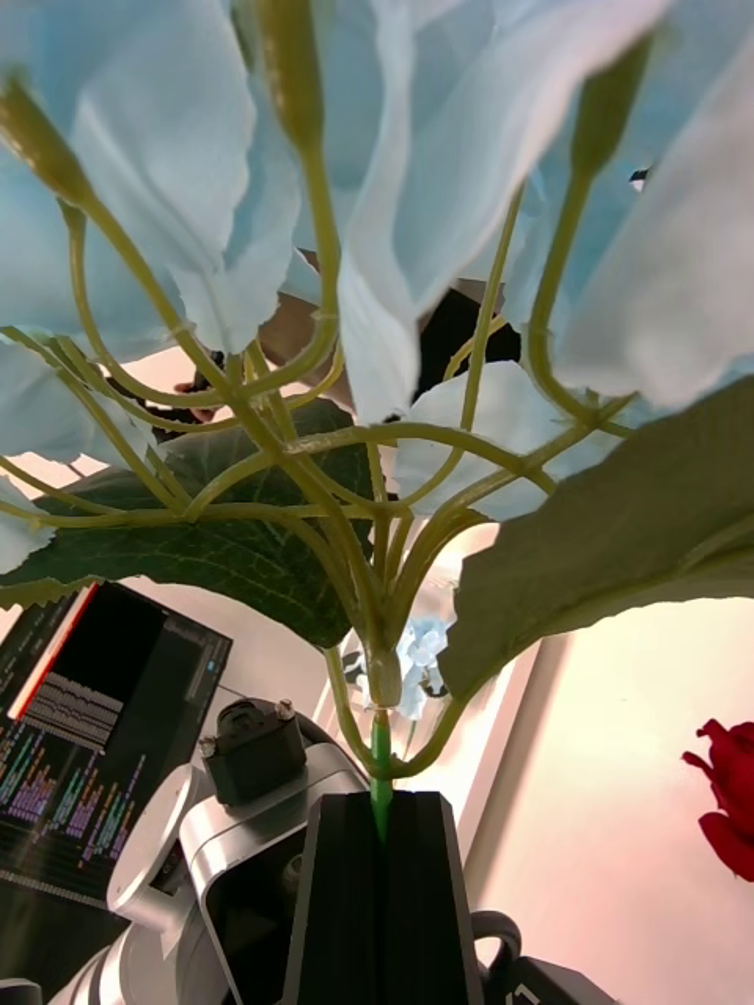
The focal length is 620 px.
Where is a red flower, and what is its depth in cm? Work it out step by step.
Location: (729, 795)
Edges: (717, 721), (717, 856)
Apparent size = 856 - 721 = 135 px
Physical size ~ 7.0 cm
Distance = focal length * physical size / apparent size = 620 * 7.0 / 135 = 32.1 cm
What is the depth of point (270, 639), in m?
2.201
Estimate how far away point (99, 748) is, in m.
1.757
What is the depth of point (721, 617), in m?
0.440
